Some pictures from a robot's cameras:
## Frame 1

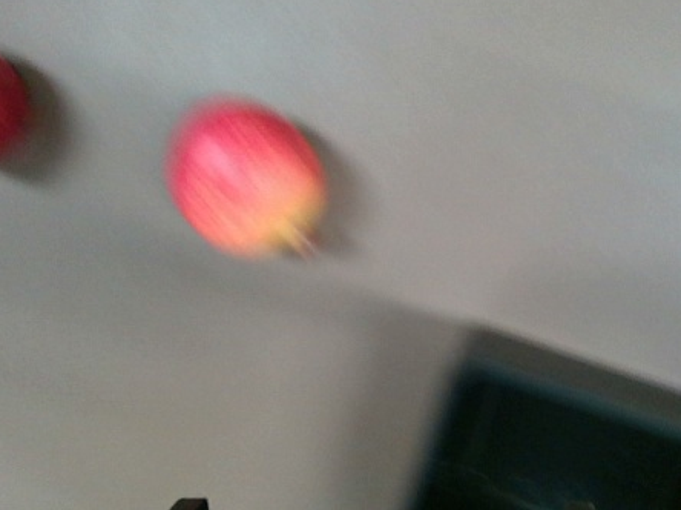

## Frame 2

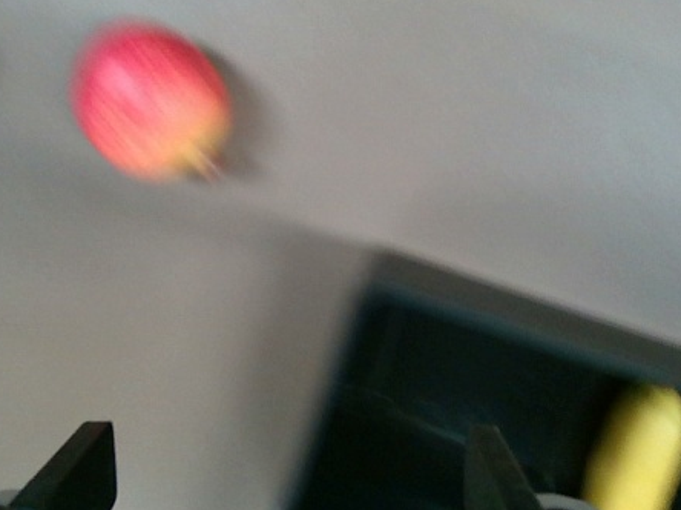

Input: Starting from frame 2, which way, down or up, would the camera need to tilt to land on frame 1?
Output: up
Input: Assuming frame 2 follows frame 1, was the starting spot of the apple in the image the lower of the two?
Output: yes
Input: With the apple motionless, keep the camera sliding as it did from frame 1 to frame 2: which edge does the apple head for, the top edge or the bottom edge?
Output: the top edge
